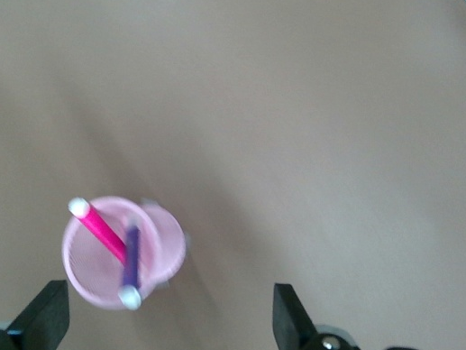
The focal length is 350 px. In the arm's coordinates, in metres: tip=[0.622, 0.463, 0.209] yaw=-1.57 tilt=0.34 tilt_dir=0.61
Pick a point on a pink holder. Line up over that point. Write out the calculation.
Pink holder: at (93, 269)
Spot straight below the gripper: (226, 250)
Offset right in the picture ≈ -0.107 m
Offset up in the picture ≈ -0.008 m
Picture right, in the arm's axes = (cos(yaw), sin(yaw)) = (cos(-1.57), sin(-1.57)) = (0.001, -1.000)
Picture up, in the arm's axes = (-sin(yaw), cos(yaw)) = (1.000, 0.001)
Move = offset right × picture right + offset up × picture up = -0.107 × (0.001, -1.000) + (-0.008) × (1.000, 0.001) = (-0.008, 0.107) m
Goal = tip + move = (0.622, 0.463) + (-0.008, 0.107) = (0.614, 0.570) m
Length of the move = √((-0.008)² + 0.107²) = 0.107 m
Lined up already (within 0.02 m)? 0.107 ≥ 0.02, so no
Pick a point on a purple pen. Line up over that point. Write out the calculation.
Purple pen: at (129, 294)
Spot straight below the gripper: (226, 250)
Offset right in the picture ≈ -0.065 m
Offset up in the picture ≈ -0.024 m
Picture right, in the arm's axes = (cos(yaw), sin(yaw)) = (cos(-1.57), sin(-1.57)) = (0.001, -1.000)
Picture up, in the arm's axes = (-sin(yaw), cos(yaw)) = (1.000, 0.001)
Move = offset right × picture right + offset up × picture up = -0.065 × (0.001, -1.000) + (-0.024) × (1.000, 0.001) = (-0.024, 0.065) m
Goal = tip + move = (0.622, 0.463) + (-0.024, 0.065) = (0.598, 0.528) m
Length of the move = √((-0.024)² + 0.065²) = 0.069 m
Lined up already (within 0.02 m)? 0.069 ≥ 0.02, so no
